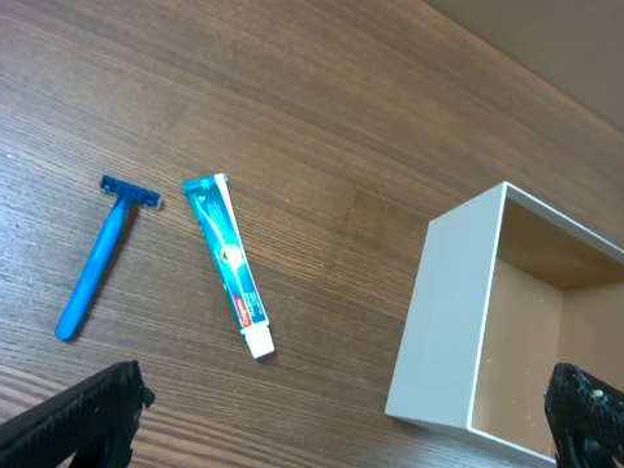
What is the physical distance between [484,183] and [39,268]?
1.337 feet

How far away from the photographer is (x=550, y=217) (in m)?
0.335

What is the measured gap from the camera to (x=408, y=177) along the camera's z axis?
41.6 cm

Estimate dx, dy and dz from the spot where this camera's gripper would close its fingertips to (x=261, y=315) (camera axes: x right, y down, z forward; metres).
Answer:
(-0.042, 0.024, 0.211)

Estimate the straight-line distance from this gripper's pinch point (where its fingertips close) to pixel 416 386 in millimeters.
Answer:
240

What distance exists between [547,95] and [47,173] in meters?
0.568

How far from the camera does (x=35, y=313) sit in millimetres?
281

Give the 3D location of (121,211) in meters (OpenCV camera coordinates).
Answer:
(-0.130, -0.016, 0.300)

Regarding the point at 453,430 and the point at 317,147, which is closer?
the point at 453,430

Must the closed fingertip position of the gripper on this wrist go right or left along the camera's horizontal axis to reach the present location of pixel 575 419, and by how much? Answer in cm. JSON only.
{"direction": "right", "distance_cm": 4.5}

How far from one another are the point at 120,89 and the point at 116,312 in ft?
0.573

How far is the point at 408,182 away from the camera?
41.4cm

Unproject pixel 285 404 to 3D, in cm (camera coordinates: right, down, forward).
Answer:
(-1.9, 12.7, 31.4)

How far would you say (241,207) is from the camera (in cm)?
34.8

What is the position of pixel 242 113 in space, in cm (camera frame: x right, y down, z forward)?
(-6.0, -10.5, 37.3)

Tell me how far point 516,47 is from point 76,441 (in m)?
0.600

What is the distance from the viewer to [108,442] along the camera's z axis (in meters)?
0.087

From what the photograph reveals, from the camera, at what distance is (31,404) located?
10.50 inches

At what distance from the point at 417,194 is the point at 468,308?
6.11 inches

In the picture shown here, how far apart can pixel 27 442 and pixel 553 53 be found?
618 mm

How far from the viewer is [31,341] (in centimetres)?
27.6

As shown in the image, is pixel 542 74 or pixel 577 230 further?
pixel 542 74

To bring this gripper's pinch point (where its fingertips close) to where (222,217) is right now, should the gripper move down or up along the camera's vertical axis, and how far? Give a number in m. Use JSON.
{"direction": "up", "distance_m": 0.046}

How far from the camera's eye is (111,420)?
0.087 m

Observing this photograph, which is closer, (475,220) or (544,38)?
(475,220)

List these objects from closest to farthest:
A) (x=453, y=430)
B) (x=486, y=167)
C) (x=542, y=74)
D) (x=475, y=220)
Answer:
(x=453, y=430), (x=475, y=220), (x=486, y=167), (x=542, y=74)

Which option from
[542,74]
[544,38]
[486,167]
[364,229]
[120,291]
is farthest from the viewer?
[542,74]
